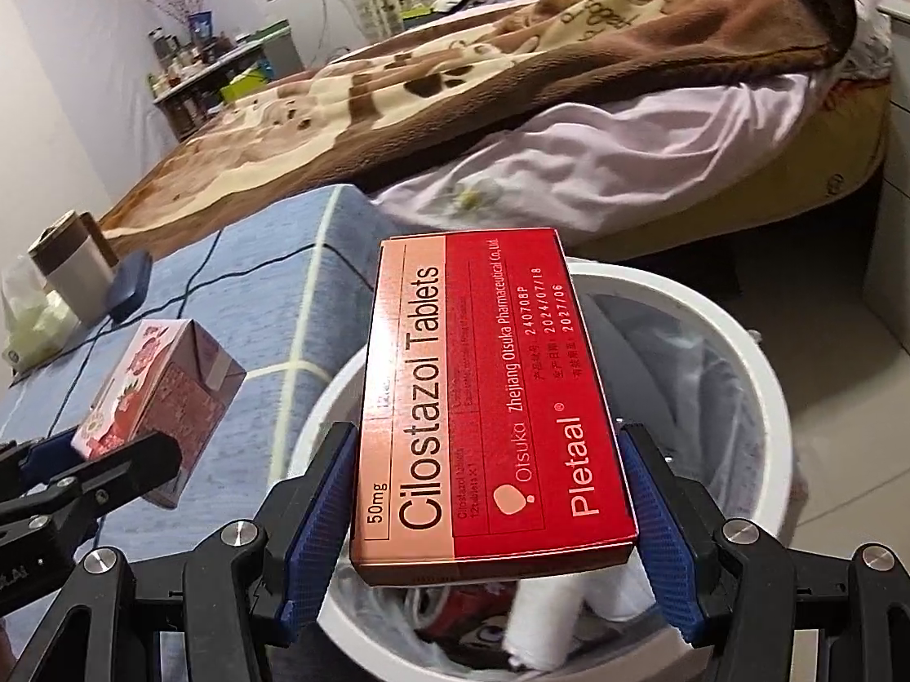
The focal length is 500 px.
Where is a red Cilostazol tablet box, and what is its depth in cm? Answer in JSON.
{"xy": [491, 405], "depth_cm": 11.8}
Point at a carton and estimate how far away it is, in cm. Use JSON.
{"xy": [161, 405], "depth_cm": 15.6}
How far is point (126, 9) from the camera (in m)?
1.83
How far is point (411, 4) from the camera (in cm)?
232.9
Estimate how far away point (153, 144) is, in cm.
205.4
